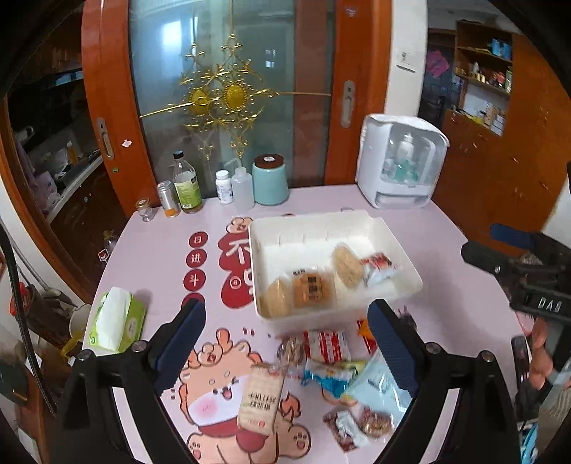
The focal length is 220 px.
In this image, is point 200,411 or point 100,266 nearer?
point 200,411

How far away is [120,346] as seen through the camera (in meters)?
0.284

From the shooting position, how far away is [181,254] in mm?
531

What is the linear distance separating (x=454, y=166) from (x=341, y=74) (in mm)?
1843

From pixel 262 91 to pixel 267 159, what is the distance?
0.214 metres

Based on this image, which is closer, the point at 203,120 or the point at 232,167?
the point at 203,120

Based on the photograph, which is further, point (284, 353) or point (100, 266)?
point (100, 266)

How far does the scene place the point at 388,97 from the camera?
1.829 feet

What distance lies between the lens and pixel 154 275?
0.478 meters

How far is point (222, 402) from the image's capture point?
0.288 metres

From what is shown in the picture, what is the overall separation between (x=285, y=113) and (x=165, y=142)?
392mm

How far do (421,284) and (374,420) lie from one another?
26.4 cm

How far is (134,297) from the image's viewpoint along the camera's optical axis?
36.3 centimetres

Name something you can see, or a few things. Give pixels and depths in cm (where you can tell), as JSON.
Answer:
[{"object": "green tissue box", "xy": [114, 321], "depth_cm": 29.7}, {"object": "beige packet", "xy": [261, 399], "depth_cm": 28.7}, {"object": "white bin", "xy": [257, 249]}, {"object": "teal jar", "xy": [271, 180], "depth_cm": 61.5}]

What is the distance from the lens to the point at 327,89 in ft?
1.835

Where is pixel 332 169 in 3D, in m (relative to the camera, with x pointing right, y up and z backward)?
(0.177, 0.264, -0.755)

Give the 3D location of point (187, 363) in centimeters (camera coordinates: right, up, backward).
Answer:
(-18.0, -22.7, -33.5)

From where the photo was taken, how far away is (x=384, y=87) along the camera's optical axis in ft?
1.741
